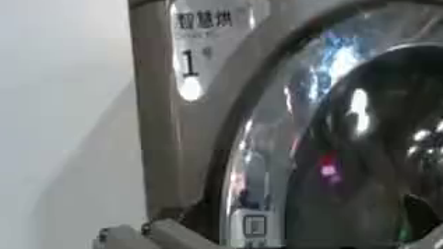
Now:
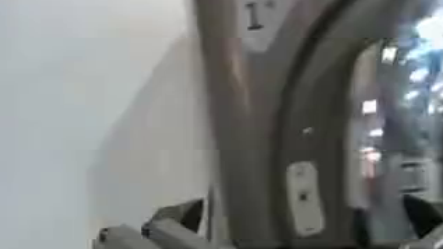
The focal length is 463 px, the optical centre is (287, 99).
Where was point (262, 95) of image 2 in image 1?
[194, 143]
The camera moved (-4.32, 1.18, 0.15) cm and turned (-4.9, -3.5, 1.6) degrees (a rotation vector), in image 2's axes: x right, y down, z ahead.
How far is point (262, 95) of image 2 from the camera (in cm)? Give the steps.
In image 1: (194, 143)
Lens distortion: small
Without the rotation = (194, 143) rotated by (4.9, 3.5, -1.6) degrees = (224, 105)
Disparity in x = 224 - 262 = -38 px
Pixels from centre = 224 - 287 = -63 px
Depth = (focal length × move right - pixels from centre × move ahead) / disparity = (463 × (-4.32) - (-63) × 0.15) / (-38) = (-2000.16 - (-9.45)) / (-38) = -1990.71 / (-38) = 52.4 cm
